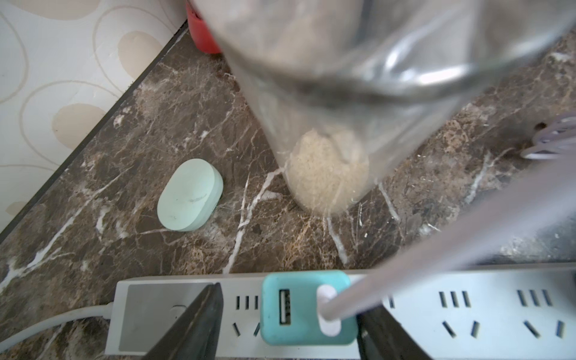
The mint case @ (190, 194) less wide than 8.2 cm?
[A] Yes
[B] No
[A] Yes
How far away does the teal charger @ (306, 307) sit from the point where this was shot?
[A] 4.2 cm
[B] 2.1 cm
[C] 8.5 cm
[C] 8.5 cm
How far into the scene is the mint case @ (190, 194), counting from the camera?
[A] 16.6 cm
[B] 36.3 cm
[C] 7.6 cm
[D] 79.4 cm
[A] 16.6 cm
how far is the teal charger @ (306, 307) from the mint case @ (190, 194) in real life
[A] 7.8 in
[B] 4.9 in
[B] 4.9 in
